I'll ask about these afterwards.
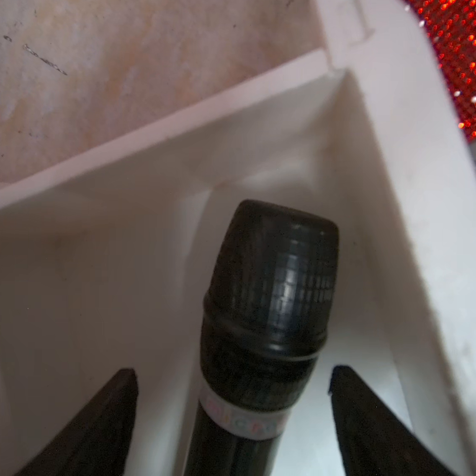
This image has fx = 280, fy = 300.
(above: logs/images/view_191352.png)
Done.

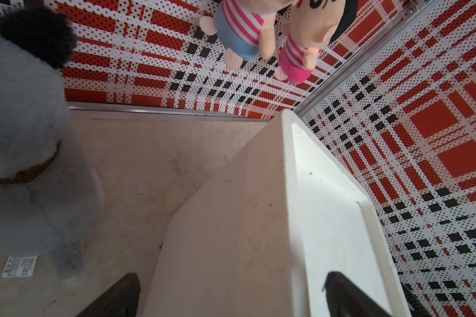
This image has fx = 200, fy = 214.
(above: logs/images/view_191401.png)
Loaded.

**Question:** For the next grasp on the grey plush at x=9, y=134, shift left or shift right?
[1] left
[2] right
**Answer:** 1

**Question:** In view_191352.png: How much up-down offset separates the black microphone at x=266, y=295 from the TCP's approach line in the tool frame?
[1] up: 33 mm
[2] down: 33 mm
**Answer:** 1

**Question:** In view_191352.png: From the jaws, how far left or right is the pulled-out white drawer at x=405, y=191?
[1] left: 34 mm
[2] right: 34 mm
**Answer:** 2

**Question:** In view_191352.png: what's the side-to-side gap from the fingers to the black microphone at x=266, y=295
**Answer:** Right: 10 mm

